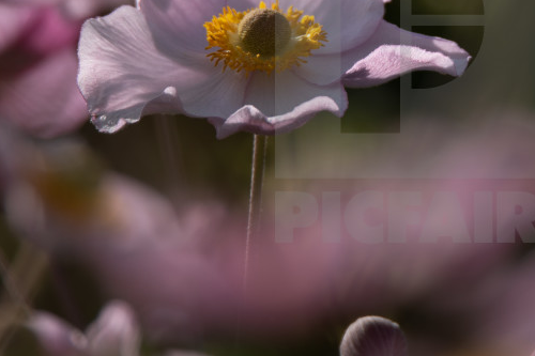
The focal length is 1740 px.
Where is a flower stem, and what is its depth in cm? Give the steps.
Location: (253, 200)
Opposite edges: (244, 291), (260, 135)
Apparent span = sqrt((260 - 244)^2 + (291 - 135)^2) = 157 px
Physical span ≈ 2.3 cm
Distance = focal length * physical span / apparent span = 1740 * 2.3 / 157 = 25.5 cm
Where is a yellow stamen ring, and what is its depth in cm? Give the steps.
Location: (261, 39)
Opposite edges: (208, 41), (325, 34)
Apparent span = sqrt((325 - 208)^2 + (41 - 34)^2) = 117 px
Physical span ≈ 1.8 cm
Distance = focal length * physical span / apparent span = 1740 * 1.8 / 117 = 26.8 cm
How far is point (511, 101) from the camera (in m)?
0.35
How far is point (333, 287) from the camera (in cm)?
28.9
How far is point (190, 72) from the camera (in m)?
0.26
